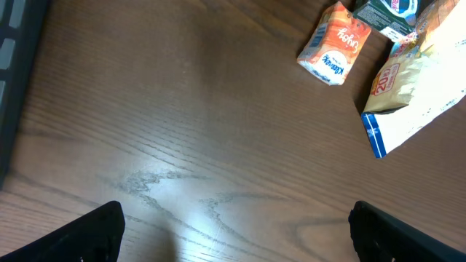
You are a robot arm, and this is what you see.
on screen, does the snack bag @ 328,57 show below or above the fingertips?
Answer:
In the photo, the snack bag @ 328,57 is above the fingertips.
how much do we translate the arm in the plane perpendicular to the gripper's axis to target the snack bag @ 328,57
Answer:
About 3.9 in to the right and 1.3 in up.
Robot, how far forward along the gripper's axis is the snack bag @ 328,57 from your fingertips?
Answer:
7.3 in from the fingertips.
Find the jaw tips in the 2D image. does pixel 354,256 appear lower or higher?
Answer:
Pixel 354,256 is lower in the 2D image.
